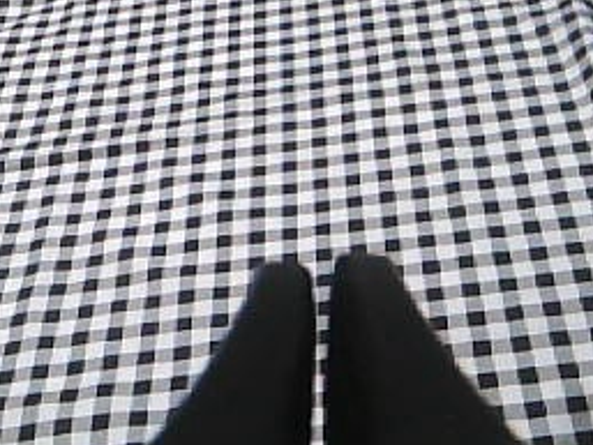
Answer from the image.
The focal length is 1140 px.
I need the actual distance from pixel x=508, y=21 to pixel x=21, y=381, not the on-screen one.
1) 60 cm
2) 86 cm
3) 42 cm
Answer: 3
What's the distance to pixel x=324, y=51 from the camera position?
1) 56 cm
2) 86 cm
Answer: 2
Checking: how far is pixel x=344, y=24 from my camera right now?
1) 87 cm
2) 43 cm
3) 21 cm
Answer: 1
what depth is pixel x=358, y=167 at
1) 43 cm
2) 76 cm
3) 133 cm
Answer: 2
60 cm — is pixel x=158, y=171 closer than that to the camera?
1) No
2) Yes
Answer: 1
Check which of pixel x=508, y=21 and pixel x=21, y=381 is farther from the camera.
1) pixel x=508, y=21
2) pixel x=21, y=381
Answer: 1
